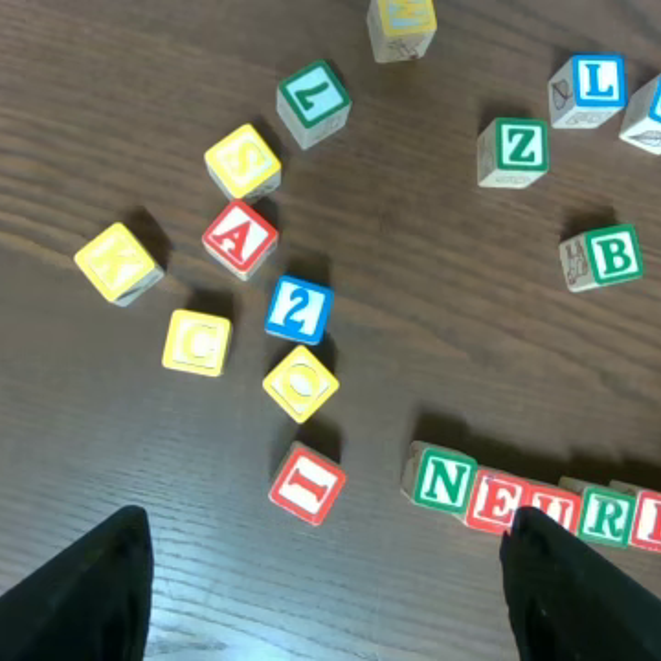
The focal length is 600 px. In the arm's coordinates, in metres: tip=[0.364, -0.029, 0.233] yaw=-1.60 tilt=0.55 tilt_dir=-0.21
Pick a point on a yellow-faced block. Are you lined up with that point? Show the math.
Yellow-faced block: at (302, 384)
Where the gripper would land: (273, 429)
Error right in the image ≈ 0.013 m
Error up in the image ≈ 0.025 m
Image right, in the arm's axes = (cos(yaw), sin(yaw)) = (cos(-1.60), sin(-1.60)) = (-0.029, -1.000)
Image up, in the arm's axes = (-sin(yaw), cos(yaw)) = (1.000, -0.029)
Move = error right × image right + error up × image up = 0.013 × (-0.029, -1.000) + 0.025 × (1.000, -0.029) = (0.025, -0.014) m
Target = tip + move = (0.364, -0.029) + (0.025, -0.014) = (0.389, -0.043) m
Length of the move = √(0.025² + (-0.014)²) = 0.029 m
Lined up (within 0.02 m)? 0.029 ≥ 0.02, so no
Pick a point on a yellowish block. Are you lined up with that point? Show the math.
Yellowish block: at (243, 164)
Where the gripper would land: (273, 429)
Error right in the image ≈ -0.019 m
Error up in the image ≈ 0.140 m
Image right, in the arm's axes = (cos(yaw), sin(yaw)) = (cos(-1.60), sin(-1.60)) = (-0.029, -1.000)
Image up, in the arm's axes = (-sin(yaw), cos(yaw)) = (1.000, -0.029)
Move = error right × image right + error up × image up = -0.019 × (-0.029, -1.000) + 0.140 × (1.000, -0.029) = (0.141, 0.015) m
Target = tip + move = (0.364, -0.029) + (0.141, 0.015) = (0.505, -0.014) m
Length of the move = √(0.141² + 0.015²) = 0.142 m
Lined up (within 0.02 m)? 0.142 ≥ 0.02, so no
